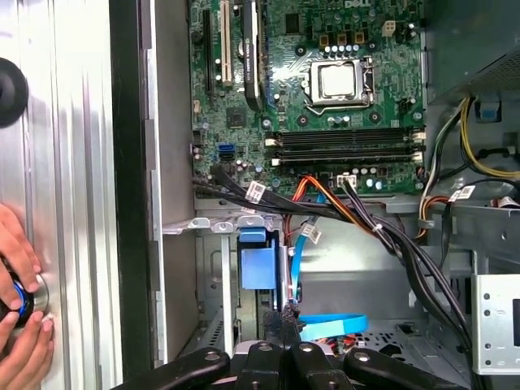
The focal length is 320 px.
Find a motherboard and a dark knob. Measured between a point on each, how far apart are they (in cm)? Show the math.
Motherboard: at (307, 85), depth ≈ 34.1 cm
Dark knob: at (13, 83), depth ≈ 38.3 cm
Difference across the image ≈ 34.9 cm
Depth difference = 38.3 - 34.1 = 4.2 cm
Total distance = √(difference across the image² + depth difference²) = √(34.9² + 4.2²) = 35.2 cm
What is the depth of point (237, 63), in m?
0.35
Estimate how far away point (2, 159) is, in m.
0.39
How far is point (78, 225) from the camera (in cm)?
38.7
